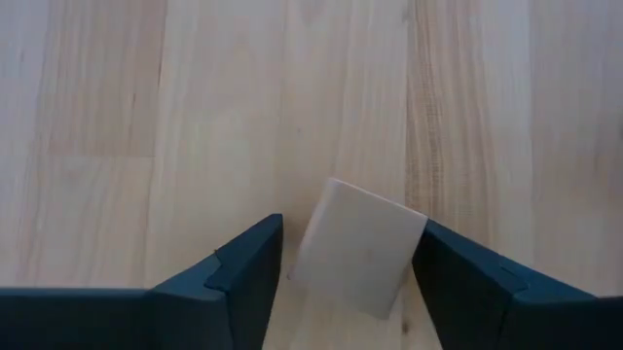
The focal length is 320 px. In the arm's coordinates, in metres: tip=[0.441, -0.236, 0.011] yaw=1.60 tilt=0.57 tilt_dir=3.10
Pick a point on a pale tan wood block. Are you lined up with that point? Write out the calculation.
Pale tan wood block: at (355, 251)
Where the gripper would land: (343, 232)
Offset right in the image: about 0.002 m
Offset up in the image: about -0.006 m
Image right, in the arm's axes = (cos(yaw), sin(yaw)) = (cos(1.60), sin(1.60)) = (-0.029, 1.000)
Image up, in the arm's axes = (-sin(yaw), cos(yaw)) = (-1.000, -0.029)
Move = offset right * image right + offset up * image up = 0.002 * (-0.029, 1.000) + (-0.006) * (-1.000, -0.029) = (0.006, 0.002) m
New position = tip + move = (0.441, -0.236) + (0.006, 0.002) = (0.447, -0.234) m
Length of the move = sqrt(0.006^2 + 0.002^2) = 0.006 m
Lined up (within 0.02 m)? 0.006 < 0.02, so yes
